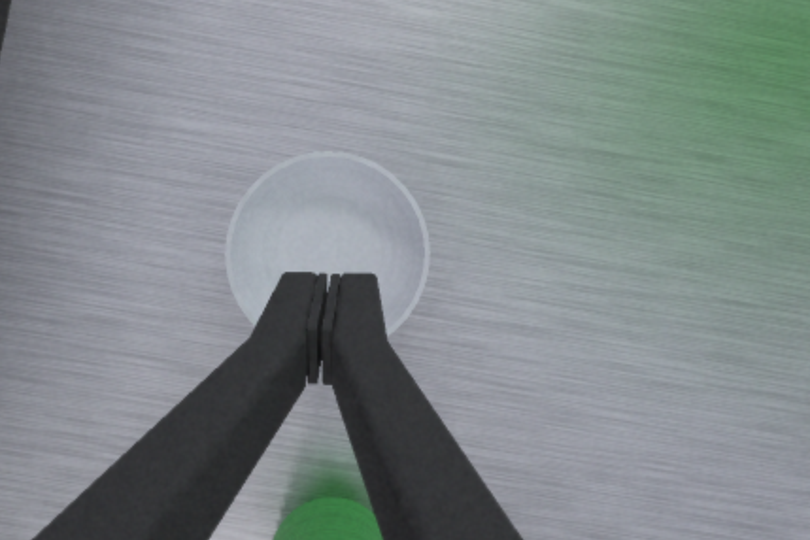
Q1. The bowl seen at 329,231, the spot at pixel 250,67: which is nearer to the fingertips?
A1. The bowl seen at 329,231

